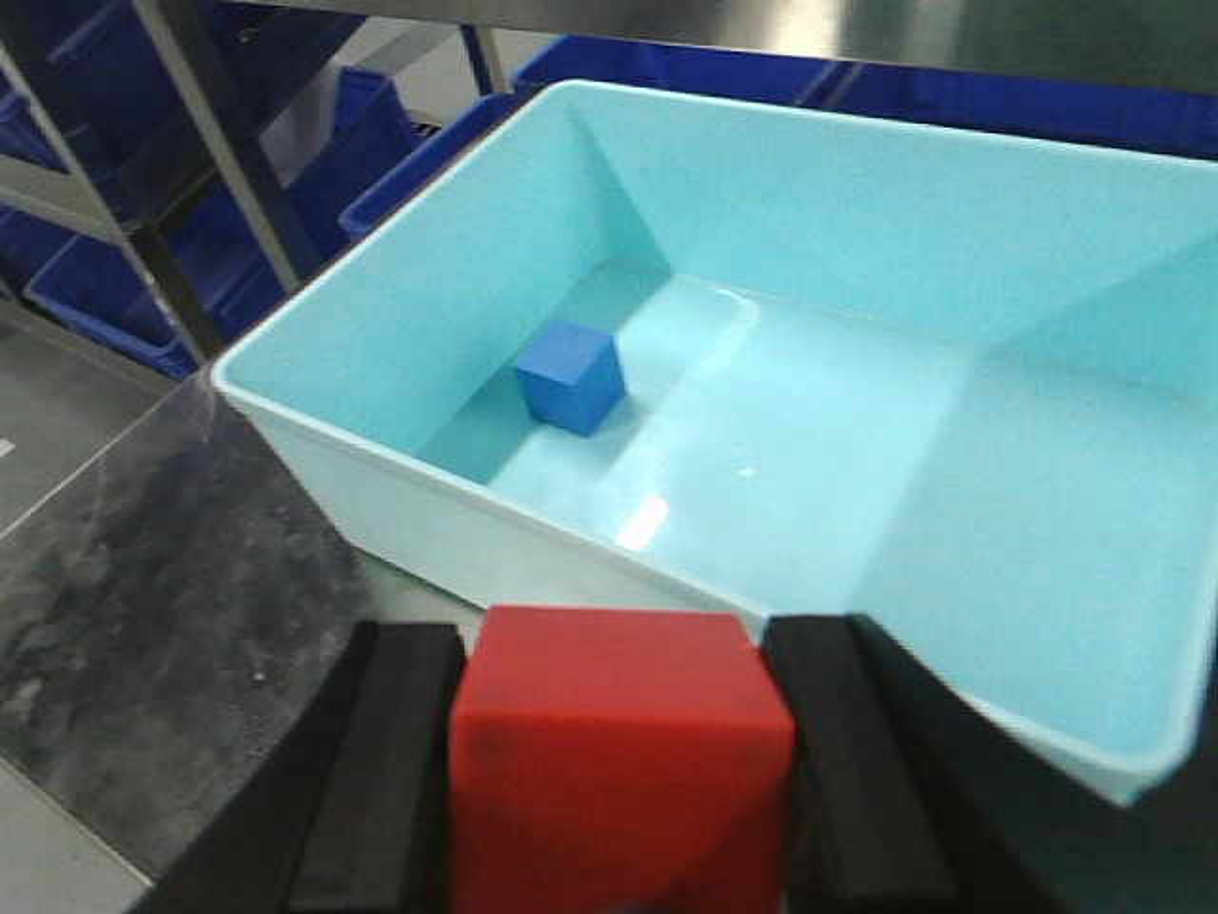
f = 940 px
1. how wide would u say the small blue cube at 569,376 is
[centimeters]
5.2 cm
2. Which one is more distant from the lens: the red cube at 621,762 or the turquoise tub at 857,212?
The turquoise tub
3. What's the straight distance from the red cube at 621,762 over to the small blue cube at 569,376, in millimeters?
321 mm
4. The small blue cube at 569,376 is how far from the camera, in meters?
0.405 m
